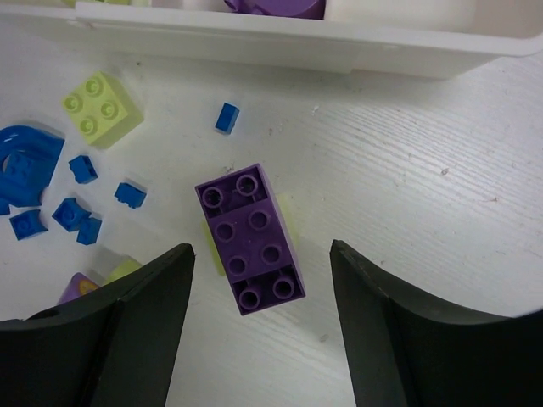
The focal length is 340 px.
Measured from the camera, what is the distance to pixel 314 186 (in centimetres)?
20.2

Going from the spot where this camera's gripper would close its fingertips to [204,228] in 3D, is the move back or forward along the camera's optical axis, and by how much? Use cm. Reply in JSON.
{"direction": "forward", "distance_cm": 6.2}

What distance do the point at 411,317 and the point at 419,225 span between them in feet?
0.472

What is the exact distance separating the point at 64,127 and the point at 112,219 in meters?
0.067

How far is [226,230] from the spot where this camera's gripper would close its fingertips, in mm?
18

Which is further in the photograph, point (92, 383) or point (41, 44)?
point (41, 44)

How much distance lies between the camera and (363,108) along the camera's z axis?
7.69 inches

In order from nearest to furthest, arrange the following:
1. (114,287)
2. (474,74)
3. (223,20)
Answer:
(114,287)
(223,20)
(474,74)

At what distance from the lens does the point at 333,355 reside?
20.8cm

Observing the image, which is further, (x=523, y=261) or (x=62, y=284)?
(x=62, y=284)

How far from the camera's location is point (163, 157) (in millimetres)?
210

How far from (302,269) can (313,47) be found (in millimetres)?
124

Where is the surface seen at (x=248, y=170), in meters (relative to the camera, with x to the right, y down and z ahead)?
(-0.011, -0.016, 0.149)

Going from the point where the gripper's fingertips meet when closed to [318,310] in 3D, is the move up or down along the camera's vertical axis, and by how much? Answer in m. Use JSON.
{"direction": "down", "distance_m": 0.046}

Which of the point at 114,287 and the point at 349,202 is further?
the point at 349,202

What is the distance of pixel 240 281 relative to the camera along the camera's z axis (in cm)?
15.6

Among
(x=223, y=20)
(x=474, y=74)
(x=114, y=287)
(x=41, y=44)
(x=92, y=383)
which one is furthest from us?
(x=41, y=44)

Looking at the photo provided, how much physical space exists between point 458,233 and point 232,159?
14.1 centimetres

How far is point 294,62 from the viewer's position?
0.184m

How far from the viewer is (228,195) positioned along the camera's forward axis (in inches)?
6.06

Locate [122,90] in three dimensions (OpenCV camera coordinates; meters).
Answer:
(-0.093, -0.072, 0.206)

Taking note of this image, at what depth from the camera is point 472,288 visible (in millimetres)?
196

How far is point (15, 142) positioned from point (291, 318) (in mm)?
206

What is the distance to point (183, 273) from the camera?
0.133m

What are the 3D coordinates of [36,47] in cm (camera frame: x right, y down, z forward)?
(-15.2, -10.2, 21.3)

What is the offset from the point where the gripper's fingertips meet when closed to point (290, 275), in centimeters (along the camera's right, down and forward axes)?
(1.3, 1.2, 0.2)

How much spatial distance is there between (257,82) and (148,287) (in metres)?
0.145
